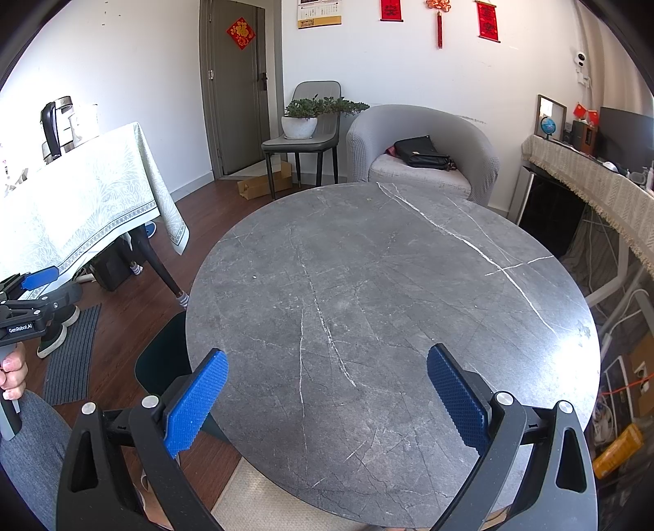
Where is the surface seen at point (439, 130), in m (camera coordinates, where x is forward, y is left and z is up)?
(1.181, -0.658, 0.847)

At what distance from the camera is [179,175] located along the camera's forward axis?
181.9 centimetres

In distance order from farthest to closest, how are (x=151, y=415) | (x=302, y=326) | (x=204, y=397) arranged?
1. (x=302, y=326)
2. (x=204, y=397)
3. (x=151, y=415)

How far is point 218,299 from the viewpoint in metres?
0.215

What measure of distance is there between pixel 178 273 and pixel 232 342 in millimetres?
1108

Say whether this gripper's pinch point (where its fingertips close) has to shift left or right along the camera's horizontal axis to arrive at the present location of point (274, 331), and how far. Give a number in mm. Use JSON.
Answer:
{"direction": "left", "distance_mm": 42}

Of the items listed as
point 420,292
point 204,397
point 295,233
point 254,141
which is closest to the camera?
point 204,397

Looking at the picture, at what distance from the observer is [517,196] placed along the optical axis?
1198 mm

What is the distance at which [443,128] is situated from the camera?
115.4cm

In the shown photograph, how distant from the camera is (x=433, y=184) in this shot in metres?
0.978

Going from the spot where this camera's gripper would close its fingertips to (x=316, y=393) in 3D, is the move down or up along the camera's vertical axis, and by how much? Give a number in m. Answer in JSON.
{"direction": "down", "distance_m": 0.040}

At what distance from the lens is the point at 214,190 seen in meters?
1.964

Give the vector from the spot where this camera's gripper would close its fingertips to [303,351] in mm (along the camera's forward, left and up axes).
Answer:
(46, 18, -18)

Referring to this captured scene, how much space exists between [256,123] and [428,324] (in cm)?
288.6

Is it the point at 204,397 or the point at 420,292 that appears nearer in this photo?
the point at 204,397

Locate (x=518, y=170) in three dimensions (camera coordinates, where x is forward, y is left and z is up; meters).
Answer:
(1.192, -1.278, 0.698)

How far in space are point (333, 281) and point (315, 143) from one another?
1.229 meters

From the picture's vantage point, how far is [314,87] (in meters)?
1.340

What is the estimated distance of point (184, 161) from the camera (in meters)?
1.817

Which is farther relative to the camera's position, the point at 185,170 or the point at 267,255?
the point at 185,170

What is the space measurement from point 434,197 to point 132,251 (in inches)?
53.08

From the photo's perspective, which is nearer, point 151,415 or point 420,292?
point 151,415

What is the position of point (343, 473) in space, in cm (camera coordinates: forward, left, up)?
(10.8, -1.0, -11.1)

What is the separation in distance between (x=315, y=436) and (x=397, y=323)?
10.8cm

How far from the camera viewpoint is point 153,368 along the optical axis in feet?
1.457

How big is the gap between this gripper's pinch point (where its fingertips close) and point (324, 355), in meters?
0.048

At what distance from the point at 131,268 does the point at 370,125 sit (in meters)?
1.420
